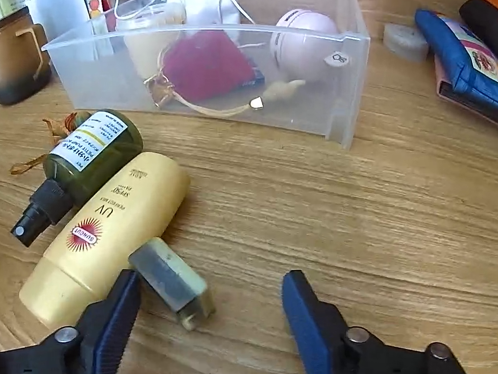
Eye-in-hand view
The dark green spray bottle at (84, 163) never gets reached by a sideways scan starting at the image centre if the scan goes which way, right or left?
Right.

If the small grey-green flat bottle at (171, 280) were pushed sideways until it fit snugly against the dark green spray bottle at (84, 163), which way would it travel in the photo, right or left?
Left.

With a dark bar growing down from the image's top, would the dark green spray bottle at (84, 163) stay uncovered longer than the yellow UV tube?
No.

